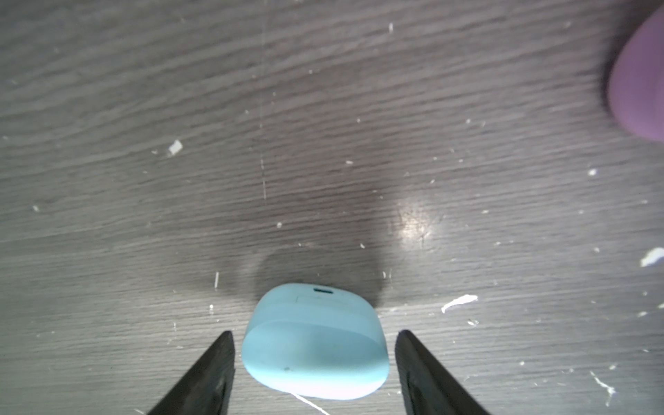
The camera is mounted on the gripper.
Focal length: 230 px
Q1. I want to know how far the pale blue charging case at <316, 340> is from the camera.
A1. 3.4 inches from the camera.

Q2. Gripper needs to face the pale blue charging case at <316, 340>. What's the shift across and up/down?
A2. Shift it 0.1 inches to the left and 0.3 inches up.

